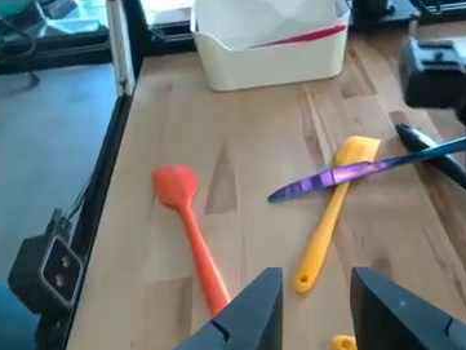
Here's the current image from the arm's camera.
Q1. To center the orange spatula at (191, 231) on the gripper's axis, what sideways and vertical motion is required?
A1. The alignment correction needed for the orange spatula at (191, 231) in the end effector's frame is 94 mm left and 95 mm down.

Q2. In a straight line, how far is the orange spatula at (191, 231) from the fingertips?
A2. About 283 mm from the orange spatula at (191, 231).

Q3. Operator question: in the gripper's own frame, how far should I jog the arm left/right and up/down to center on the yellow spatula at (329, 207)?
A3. To center the yellow spatula at (329, 207) on the tool axis, the gripper moves 32 mm right and 77 mm down.

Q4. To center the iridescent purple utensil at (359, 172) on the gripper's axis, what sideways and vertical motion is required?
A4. To line the gripper up with the iridescent purple utensil at (359, 172) in its own frame, it should move 64 mm right and 53 mm down.

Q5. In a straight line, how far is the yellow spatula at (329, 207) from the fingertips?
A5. About 278 mm from the yellow spatula at (329, 207).

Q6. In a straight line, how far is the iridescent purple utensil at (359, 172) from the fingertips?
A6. About 310 mm from the iridescent purple utensil at (359, 172).

